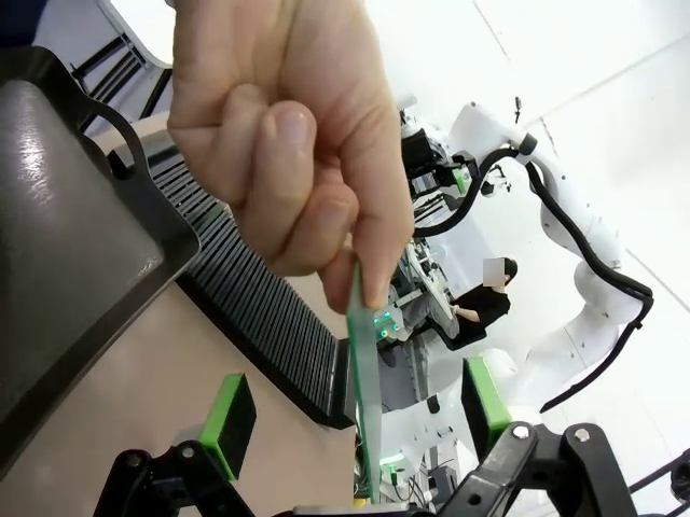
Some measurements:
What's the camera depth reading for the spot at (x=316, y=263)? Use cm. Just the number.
14.7
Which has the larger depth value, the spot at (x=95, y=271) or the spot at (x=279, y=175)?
spot at (x=95, y=271)
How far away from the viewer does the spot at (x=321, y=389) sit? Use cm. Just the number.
54.9
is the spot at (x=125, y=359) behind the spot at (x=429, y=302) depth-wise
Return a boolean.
false
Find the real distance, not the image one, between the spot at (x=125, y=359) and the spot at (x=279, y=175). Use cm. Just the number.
28.7
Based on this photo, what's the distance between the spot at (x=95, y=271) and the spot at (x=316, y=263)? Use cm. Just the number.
28.9
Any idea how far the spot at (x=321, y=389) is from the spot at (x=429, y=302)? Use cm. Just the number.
242.5
